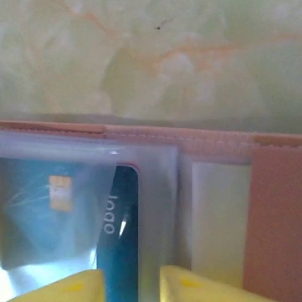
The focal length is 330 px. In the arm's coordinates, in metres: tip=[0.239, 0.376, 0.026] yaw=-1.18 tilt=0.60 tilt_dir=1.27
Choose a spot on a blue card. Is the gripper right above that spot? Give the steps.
Blue card: pixel (35, 217)
Going straight down, the gripper lands at: (131, 283)
Error right in the picture ~ -0.033 m
Error up in the picture ~ 0.016 m
Picture right, in the arm's axes = (cos(yaw), sin(yaw)) = (cos(-1.18), sin(-1.18)) = (0.381, -0.925)
Picture up, in the arm's axes = (-sin(yaw), cos(yaw)) = (0.925, 0.381)
Move = error right * picture right + error up * picture up = -0.033 * (0.381, -0.925) + 0.016 * (0.925, 0.381) = (0.002, 0.037) m
Goal = tip + move = (0.239, 0.376) + (0.002, 0.037) = (0.241, 0.413) m
Distance to move = sqrt(0.002**2 + 0.037**2) = 0.037 m
Lined up (within 0.02 m)? 0.037 >= 0.02, so no
